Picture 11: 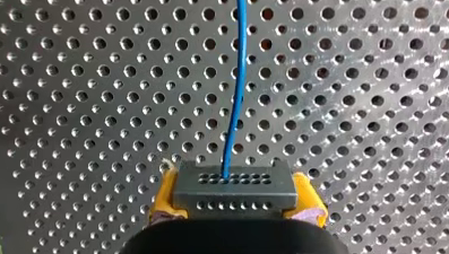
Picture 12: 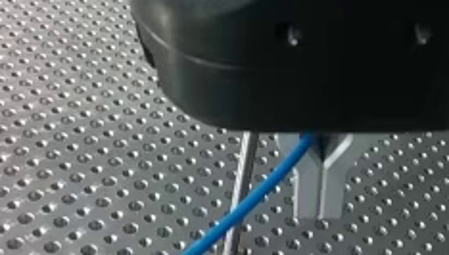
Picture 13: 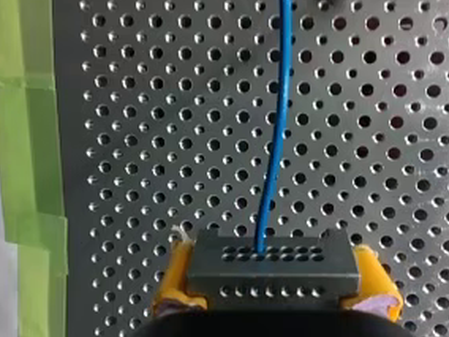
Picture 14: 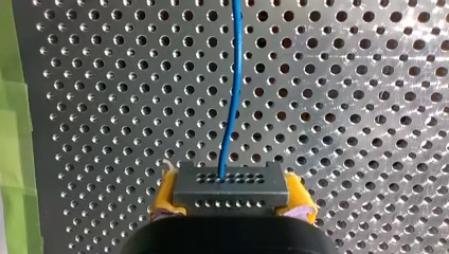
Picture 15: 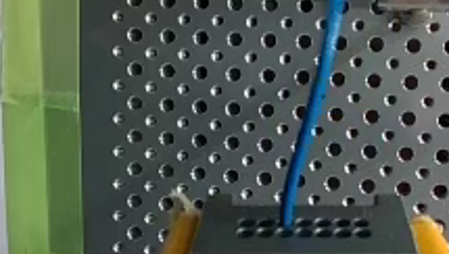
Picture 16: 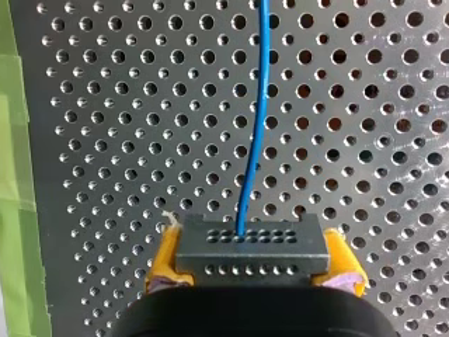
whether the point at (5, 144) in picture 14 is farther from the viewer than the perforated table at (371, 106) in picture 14 Yes
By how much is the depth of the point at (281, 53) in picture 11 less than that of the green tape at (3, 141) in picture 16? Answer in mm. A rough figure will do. 80
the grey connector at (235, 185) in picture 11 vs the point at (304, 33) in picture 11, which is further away point at (304, 33) in picture 11
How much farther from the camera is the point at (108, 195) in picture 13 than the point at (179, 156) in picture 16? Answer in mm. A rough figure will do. 67
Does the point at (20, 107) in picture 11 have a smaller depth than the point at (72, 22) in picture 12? Yes
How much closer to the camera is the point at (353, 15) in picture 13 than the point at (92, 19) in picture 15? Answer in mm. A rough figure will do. 88
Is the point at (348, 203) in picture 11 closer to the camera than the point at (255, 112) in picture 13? Yes
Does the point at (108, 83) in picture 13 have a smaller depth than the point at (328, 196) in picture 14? No
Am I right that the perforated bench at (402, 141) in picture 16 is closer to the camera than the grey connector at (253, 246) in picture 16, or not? No
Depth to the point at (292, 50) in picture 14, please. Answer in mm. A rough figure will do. 258
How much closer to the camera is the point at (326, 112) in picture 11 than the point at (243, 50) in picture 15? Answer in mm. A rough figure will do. 108
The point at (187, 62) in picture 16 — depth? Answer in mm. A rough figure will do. 272
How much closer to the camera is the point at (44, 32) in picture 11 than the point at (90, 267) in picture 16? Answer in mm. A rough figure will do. 88
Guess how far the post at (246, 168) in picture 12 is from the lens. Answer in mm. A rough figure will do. 293
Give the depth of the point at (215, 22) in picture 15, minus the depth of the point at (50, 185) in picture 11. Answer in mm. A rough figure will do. 66
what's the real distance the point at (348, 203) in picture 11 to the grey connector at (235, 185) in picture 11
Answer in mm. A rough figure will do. 196
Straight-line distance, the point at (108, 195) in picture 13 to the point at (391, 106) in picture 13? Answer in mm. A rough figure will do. 210
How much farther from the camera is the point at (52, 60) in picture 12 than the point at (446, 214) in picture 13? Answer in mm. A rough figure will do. 196
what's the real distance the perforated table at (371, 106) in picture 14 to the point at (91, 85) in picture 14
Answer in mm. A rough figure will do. 242
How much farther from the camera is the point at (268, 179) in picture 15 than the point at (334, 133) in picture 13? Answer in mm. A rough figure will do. 62
